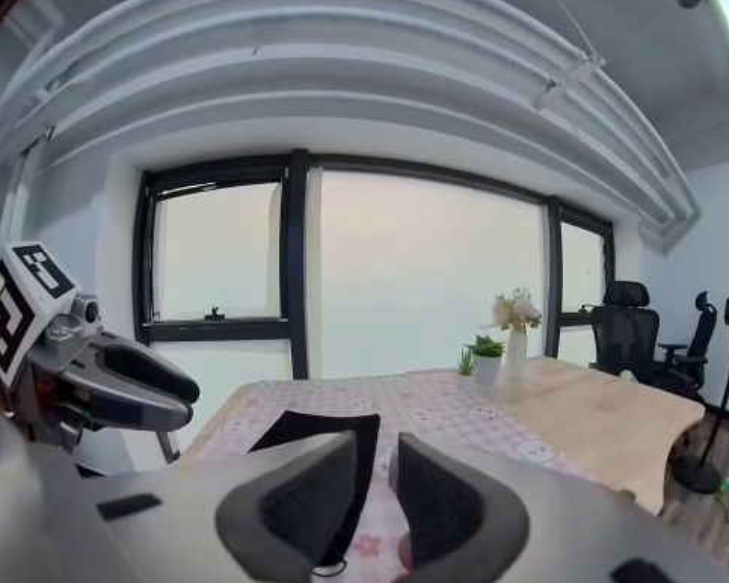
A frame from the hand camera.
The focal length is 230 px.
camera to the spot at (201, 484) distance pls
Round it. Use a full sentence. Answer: The camera sees the spot at (201, 484) at a depth of 4 cm.
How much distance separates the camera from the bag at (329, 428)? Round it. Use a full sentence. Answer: Relative to the camera, the bag at (329, 428) sits at a depth of 45 cm.
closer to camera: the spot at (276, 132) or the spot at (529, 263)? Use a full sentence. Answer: Checking the spot at (276, 132) against the spot at (529, 263), the one with less depth is the spot at (276, 132).
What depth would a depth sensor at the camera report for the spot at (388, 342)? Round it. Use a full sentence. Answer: From the viewpoint of this photo, the spot at (388, 342) is 123 cm away.
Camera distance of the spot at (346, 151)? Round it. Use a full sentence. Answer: The estimated depth of the spot at (346, 151) from the camera is 116 cm.
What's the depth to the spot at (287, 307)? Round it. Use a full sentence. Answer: The z-distance from the camera to the spot at (287, 307) is 110 cm.
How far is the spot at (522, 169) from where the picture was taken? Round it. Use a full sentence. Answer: The camera is separated from the spot at (522, 169) by 113 cm.
